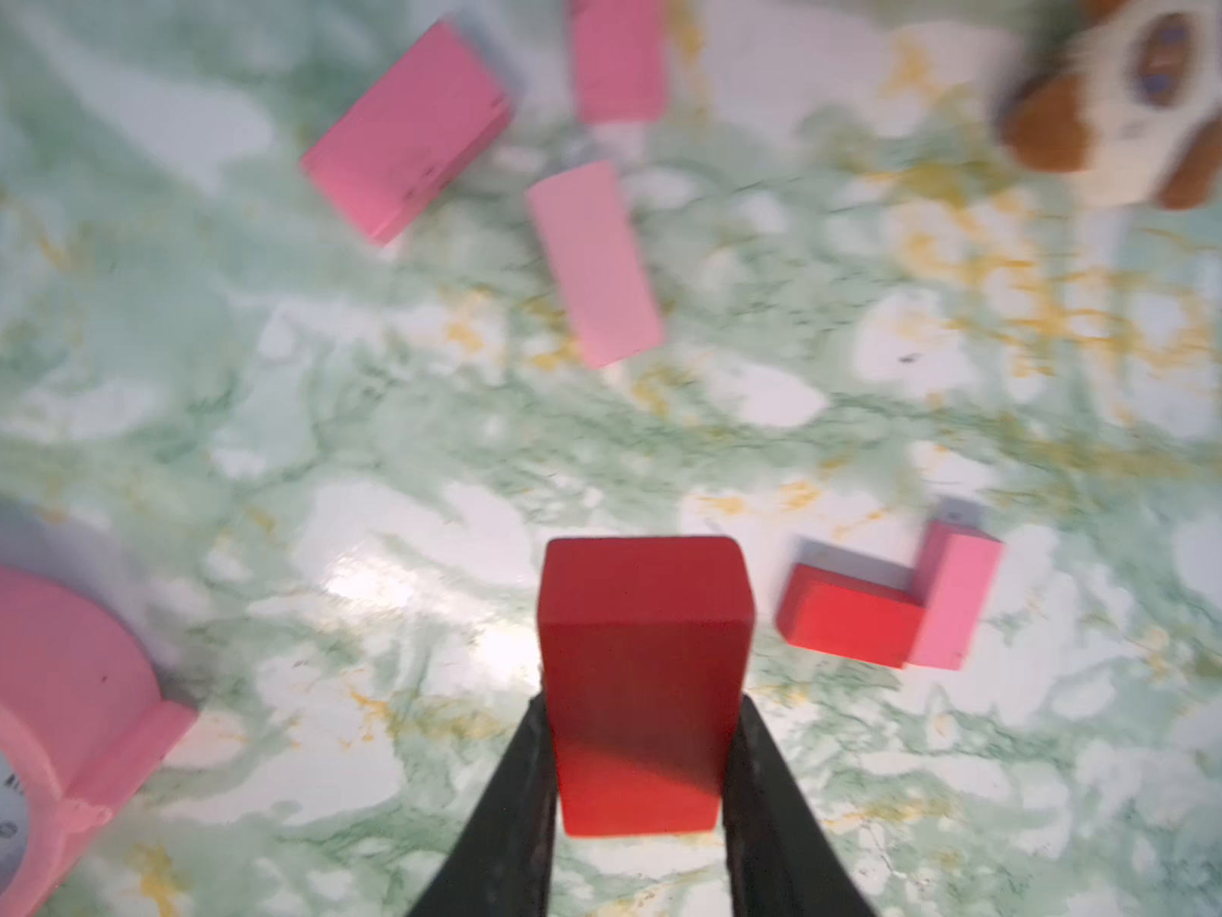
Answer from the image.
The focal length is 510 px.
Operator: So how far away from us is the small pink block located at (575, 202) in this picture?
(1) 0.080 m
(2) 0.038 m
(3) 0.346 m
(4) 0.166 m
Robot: (4) 0.166 m
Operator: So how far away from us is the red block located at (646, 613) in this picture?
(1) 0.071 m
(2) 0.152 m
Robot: (1) 0.071 m
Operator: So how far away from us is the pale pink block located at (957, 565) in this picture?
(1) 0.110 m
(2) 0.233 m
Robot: (2) 0.233 m
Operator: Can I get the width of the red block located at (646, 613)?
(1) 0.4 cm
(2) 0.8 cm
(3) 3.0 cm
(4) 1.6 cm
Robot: (3) 3.0 cm
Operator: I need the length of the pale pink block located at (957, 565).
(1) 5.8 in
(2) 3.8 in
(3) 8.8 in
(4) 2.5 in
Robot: (4) 2.5 in
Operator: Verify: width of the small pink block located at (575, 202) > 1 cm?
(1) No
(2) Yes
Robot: (2) Yes
